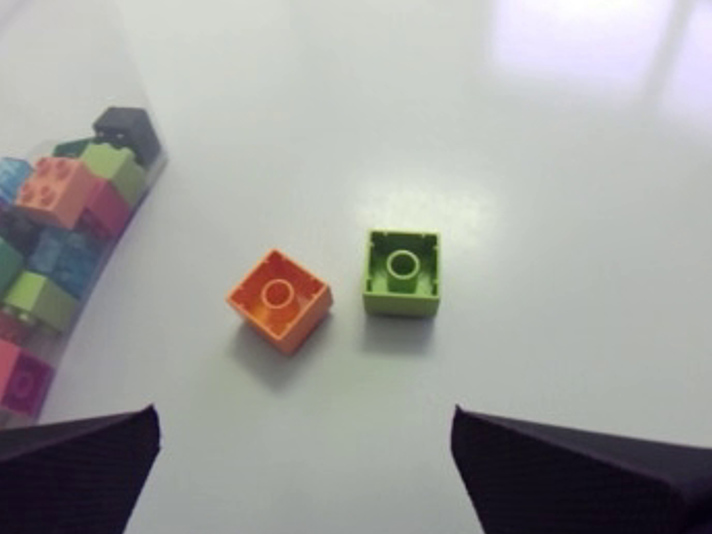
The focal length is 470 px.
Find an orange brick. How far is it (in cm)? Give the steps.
Position in the image: (278, 299)
Endpoints: (248, 272), (315, 328)
Apparent size = sqrt((315 - 248)**2 + (328 - 272)**2) = 87 px
Physical size ~ 3.7 cm
Distance = focal length * physical size / apparent size = 470 * 3.7 / 87 = 20.0 cm
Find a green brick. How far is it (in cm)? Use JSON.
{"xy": [404, 274], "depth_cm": 20.4}
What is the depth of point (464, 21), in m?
0.290
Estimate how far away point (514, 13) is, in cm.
29.0
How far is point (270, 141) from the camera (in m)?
0.263
